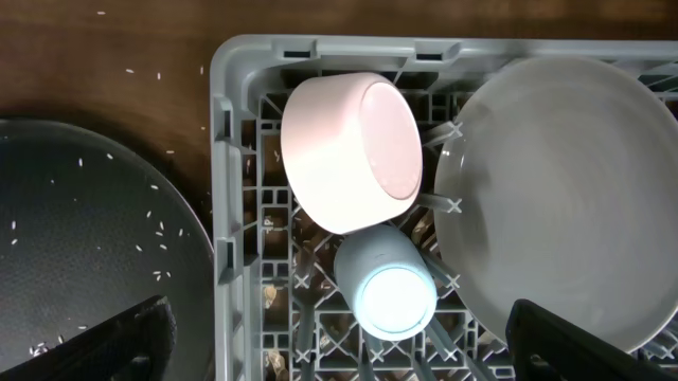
In three-dimensional space, how far apart are pixel (x=194, y=37) and pixel (x=354, y=171)? Report lengths in mm. Leave out the unit.
226
In three-dimensional space, how far apart are pixel (x=112, y=156) and pixel (x=310, y=204)? Report lengths in mm. Leave out the unit.
218
In three-dimensional space, how far apart are pixel (x=395, y=297) and pixel (x=298, y=124)? Report lengths in mm. Leave out the unit.
127
